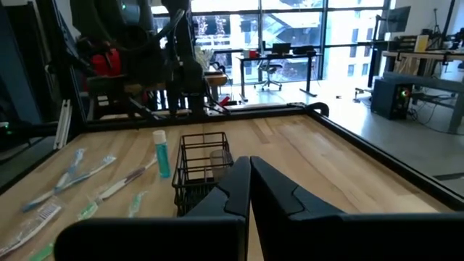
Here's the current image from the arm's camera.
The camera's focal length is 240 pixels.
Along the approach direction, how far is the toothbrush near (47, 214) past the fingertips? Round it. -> 19 cm.
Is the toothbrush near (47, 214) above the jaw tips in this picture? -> No.
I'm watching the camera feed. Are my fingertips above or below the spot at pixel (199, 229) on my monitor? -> Above.
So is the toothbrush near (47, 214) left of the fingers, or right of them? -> Left.
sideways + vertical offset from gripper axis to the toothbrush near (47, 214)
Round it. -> Left 29 cm and down 19 cm.
